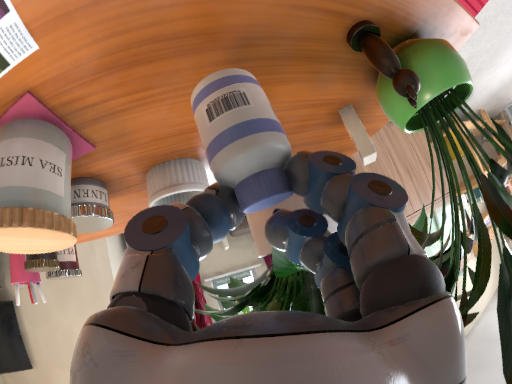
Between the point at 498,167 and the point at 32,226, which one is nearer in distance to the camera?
the point at 32,226

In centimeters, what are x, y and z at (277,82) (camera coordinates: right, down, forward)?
(2.0, -10.3, 19.2)

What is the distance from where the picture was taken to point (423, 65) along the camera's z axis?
0.132 meters

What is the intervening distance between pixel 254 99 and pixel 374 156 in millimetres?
221

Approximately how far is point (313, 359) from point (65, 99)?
0.204 meters

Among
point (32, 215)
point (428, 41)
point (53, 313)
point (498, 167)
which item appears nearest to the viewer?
point (32, 215)

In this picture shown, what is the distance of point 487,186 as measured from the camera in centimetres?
11.9

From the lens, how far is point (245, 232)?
1809mm

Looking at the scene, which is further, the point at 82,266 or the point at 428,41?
the point at 82,266

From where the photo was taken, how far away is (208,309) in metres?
0.560

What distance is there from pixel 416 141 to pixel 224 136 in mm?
1946

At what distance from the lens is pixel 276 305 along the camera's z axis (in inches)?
14.22

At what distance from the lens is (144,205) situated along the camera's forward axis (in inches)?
14.88

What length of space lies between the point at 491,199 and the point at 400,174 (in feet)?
4.706

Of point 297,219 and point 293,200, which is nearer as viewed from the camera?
point 297,219

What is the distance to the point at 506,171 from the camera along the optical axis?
141 mm

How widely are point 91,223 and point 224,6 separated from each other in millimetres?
275

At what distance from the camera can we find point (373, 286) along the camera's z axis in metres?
0.047

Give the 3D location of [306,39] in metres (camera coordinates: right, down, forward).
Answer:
(0.041, -0.123, 0.147)

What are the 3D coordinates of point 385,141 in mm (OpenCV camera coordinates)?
(925, -361, 1374)

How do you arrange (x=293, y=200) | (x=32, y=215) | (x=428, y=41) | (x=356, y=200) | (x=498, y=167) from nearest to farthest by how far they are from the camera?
(x=356, y=200) < (x=32, y=215) < (x=428, y=41) < (x=498, y=167) < (x=293, y=200)

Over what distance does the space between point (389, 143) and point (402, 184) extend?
316 mm

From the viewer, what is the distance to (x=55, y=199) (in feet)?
0.382
